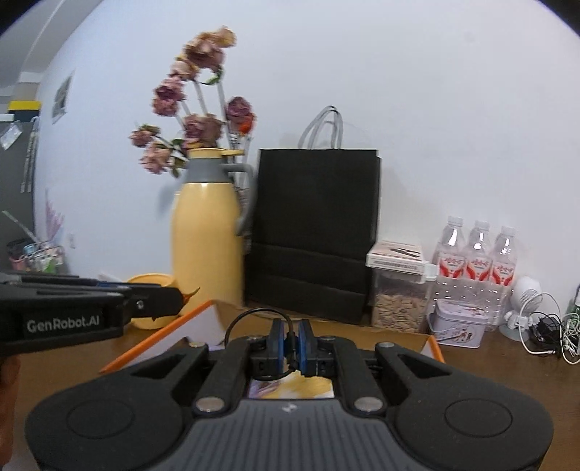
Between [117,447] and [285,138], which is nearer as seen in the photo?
[117,447]

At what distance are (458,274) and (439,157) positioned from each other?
0.247 m

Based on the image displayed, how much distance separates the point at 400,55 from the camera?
0.442 metres

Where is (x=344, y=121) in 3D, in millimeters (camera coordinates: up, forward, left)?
(316, 539, -120)

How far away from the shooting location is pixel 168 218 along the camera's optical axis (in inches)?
32.11

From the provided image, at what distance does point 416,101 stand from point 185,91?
0.660m

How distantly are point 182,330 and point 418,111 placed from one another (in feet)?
1.983

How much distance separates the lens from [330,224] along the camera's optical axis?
49.4 centimetres

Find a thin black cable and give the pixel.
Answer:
(254,315)

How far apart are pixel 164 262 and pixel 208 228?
20.70 inches

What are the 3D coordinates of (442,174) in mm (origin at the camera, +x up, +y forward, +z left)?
(184, 481, -320)

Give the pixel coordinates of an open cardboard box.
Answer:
[396,339]

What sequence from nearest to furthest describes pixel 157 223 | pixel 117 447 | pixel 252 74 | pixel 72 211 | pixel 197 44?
pixel 117 447 → pixel 197 44 → pixel 252 74 → pixel 157 223 → pixel 72 211

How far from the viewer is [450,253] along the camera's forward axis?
47.2 centimetres

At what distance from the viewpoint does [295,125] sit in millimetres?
584

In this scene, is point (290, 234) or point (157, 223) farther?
point (157, 223)

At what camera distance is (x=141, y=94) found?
0.770m

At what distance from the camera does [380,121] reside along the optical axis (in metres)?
0.507

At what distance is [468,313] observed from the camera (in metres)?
0.406
